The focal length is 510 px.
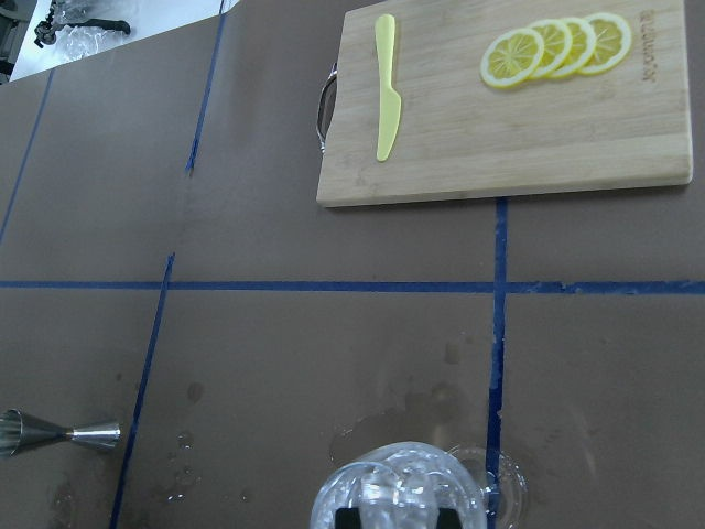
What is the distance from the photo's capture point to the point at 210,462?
51.5 centimetres

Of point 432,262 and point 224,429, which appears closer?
point 432,262

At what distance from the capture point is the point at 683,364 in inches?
14.08

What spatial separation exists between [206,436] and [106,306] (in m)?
0.246

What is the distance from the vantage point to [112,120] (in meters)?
0.776

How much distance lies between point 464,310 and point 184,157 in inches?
17.08

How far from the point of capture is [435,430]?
0.423 meters

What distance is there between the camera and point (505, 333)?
0.420 m

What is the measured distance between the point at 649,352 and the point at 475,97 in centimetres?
26.5

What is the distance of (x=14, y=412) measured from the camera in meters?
0.505

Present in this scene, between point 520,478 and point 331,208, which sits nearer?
point 520,478

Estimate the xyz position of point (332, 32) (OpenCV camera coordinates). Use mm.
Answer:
(-26, -277, 613)

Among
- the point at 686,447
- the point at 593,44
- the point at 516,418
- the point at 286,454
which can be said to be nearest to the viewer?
the point at 686,447

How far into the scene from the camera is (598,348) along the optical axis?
0.385 meters

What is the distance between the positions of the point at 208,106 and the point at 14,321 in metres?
0.426

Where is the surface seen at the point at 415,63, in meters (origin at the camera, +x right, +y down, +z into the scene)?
(0.063, -0.204, 0.521)

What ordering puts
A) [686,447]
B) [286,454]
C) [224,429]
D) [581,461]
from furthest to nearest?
[224,429], [286,454], [581,461], [686,447]

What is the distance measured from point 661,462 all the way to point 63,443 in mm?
635

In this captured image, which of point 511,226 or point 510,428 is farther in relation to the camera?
point 511,226

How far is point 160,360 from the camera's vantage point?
0.587 m

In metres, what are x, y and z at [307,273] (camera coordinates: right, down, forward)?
(-0.048, 0.011, 0.528)

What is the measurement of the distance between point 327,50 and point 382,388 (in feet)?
1.316

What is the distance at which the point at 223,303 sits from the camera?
1.866 feet
